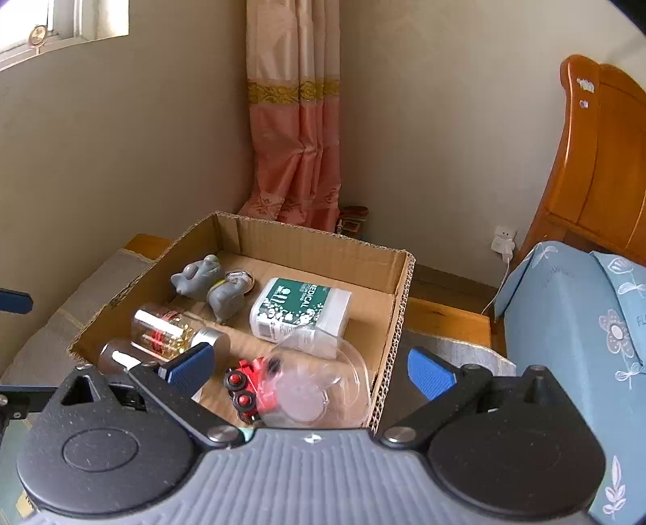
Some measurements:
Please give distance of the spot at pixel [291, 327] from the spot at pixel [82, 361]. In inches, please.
approx. 7.4 inches
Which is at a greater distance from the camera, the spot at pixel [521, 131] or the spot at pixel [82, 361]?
the spot at pixel [521, 131]
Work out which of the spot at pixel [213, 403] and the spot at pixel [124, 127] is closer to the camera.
the spot at pixel [213, 403]
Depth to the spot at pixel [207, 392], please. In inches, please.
approx. 9.7 inches
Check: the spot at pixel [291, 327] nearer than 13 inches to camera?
yes
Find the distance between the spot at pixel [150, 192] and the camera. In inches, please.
approx. 20.7 inches
